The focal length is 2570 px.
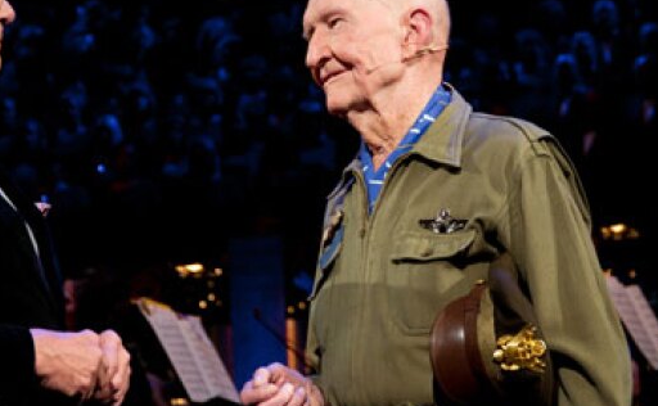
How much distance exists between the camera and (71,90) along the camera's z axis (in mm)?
16905

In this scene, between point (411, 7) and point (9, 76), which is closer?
point (411, 7)

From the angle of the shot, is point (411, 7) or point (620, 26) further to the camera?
point (620, 26)

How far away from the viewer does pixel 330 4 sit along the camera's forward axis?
5237 mm

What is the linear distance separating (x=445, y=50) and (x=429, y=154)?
54 cm

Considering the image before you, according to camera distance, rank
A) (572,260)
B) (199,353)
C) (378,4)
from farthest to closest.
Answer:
(199,353) → (378,4) → (572,260)

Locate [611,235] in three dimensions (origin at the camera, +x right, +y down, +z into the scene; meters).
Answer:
(1.62, 0.19, 14.76)

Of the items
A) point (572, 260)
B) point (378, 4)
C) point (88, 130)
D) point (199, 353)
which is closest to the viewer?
point (572, 260)

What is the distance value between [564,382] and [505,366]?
12cm

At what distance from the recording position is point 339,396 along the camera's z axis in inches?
189

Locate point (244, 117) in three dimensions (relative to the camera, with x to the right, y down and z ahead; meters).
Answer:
(-0.55, -0.56, 16.92)

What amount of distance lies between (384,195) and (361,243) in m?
0.10

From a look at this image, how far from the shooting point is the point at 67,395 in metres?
3.98

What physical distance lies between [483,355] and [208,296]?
13.6 m

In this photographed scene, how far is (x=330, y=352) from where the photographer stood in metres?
4.93

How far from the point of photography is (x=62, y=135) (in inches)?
638

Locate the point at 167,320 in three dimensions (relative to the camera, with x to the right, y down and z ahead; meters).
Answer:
(-0.65, 0.47, 10.34)

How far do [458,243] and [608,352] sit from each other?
429 millimetres

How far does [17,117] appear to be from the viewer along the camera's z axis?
16603 millimetres

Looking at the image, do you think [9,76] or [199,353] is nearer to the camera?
[199,353]

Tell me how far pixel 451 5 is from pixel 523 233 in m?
17.9

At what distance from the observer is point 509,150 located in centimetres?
463

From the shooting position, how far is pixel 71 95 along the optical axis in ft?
55.0
